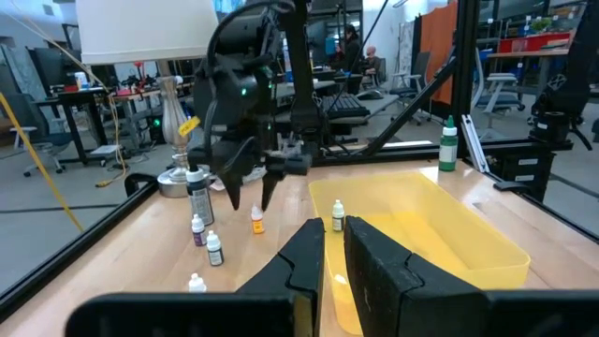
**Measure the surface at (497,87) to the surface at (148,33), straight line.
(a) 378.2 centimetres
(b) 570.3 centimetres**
a

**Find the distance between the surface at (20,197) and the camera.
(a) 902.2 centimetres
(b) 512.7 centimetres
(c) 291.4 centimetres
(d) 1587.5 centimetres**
c

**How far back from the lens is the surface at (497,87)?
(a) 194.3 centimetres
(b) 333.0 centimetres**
b

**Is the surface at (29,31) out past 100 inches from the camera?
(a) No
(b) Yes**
b

